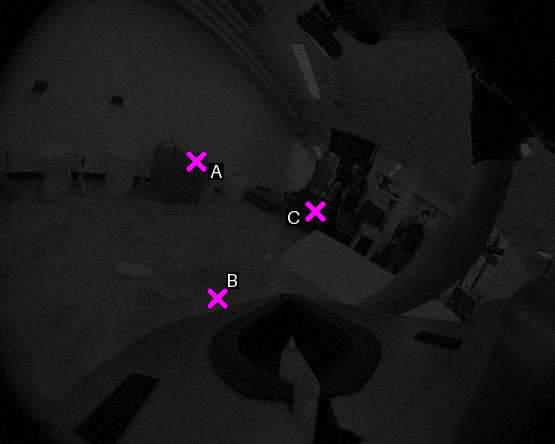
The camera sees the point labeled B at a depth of seventy-nine centimetres.
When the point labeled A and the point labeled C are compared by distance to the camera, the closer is the point labeled A.
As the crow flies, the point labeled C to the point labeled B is two hundred eighty-six centimetres.
